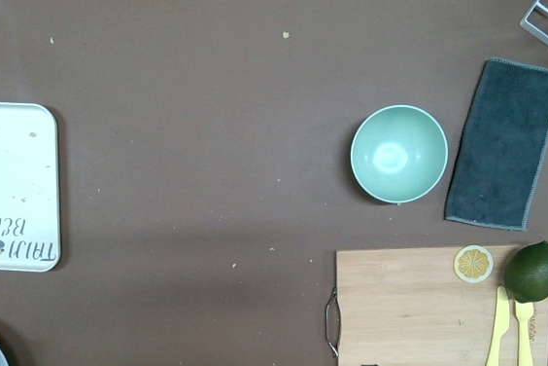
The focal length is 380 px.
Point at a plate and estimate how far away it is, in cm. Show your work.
Position in the image: (11, 174)
Edges: (11, 103), (11, 270)
Size in pixels = 270 − 103 = 167 px
Physical size ≈ 26.6 cm
Distance = focal length × physical size ÷ size in pixels = 380 × 26.6 ÷ 167 = 60.5 cm
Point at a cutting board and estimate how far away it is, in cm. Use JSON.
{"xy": [416, 321], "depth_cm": 58.4}
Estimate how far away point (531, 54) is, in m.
0.54
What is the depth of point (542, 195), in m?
0.56
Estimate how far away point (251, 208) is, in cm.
58.6
